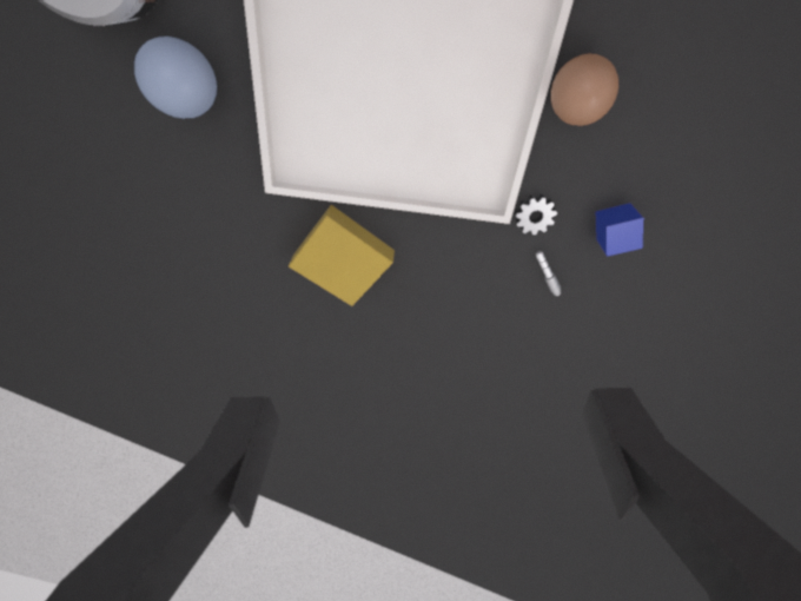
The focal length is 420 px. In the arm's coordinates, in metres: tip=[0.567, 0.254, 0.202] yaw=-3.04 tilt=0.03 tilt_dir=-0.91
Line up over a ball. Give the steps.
Ball: at (584, 90)
Spot straight below the gripper: (429, 125)
Offset right in the picture ≈ 0.099 m
Offset up in the picture ≈ 0.028 m
Picture right, in the arm's axes = (cos(yaw), sin(yaw)) = (cos(-3.04), sin(-3.04)) = (-0.995, -0.101)
Picture up, in the arm's axes = (-sin(yaw), cos(yaw)) = (0.101, -0.995)
Move = offset right * picture right + offset up * picture up = 0.099 * (-0.995, -0.101) + 0.028 * (0.101, -0.995) = (-0.096, -0.038) m
New position = tip + move = (0.567, 0.254) + (-0.096, -0.038) = (0.471, 0.216) m
Length of the move = sqrt((-0.096)^2 + (-0.038)^2) = 0.103 m
Lined up before the move (within 0.02 m)? 0.103 >= 0.02, so no
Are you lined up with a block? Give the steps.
Block: at (619, 229)
Spot straight below the gripper: (429, 125)
Offset right in the picture ≈ 0.154 m
Offset up in the picture ≈ -0.077 m
Picture right, in the arm's axes = (cos(yaw), sin(yaw)) = (cos(-3.04), sin(-3.04)) = (-0.995, -0.101)
Picture up, in the arm's axes = (-sin(yaw), cos(yaw)) = (0.101, -0.995)
Move = offset right * picture right + offset up * picture up = 0.154 * (-0.995, -0.101) + (-0.077) * (0.101, -0.995) = (-0.161, 0.061) m
New position = tip + move = (0.567, 0.254) + (-0.161, 0.061) = (0.406, 0.315) m
Length of the move = sqrt((-0.161)^2 + 0.061^2) = 0.172 m
Lined up (within 0.02 m)? 0.172 >= 0.02, so no
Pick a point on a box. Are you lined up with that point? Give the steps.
Box: at (342, 256)
Spot straight below the gripper: (429, 125)
Offset right in the picture ≈ -0.079 m
Offset up in the picture ≈ -0.101 m
Picture right, in the arm's axes = (cos(yaw), sin(yaw)) = (cos(-3.04), sin(-3.04)) = (-0.995, -0.101)
Picture up, in the arm's axes = (-sin(yaw), cos(yaw)) = (0.101, -0.995)
Move = offset right * picture right + offset up * picture up = -0.079 * (-0.995, -0.101) + (-0.101) * (0.101, -0.995) = (0.068, 0.108) m
New position = tip + move = (0.567, 0.254) + (0.068, 0.108) = (0.635, 0.362) m
Length of the move = sqrt(0.068^2 + 0.108^2) = 0.128 m
Lined up (within 0.02 m)? 0.128 >= 0.02, so no
